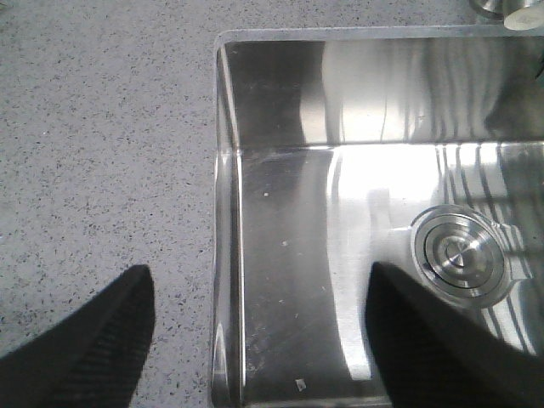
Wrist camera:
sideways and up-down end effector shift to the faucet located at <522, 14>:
Right: 9.3in / up: 3.0in.
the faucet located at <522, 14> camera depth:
14.8in.
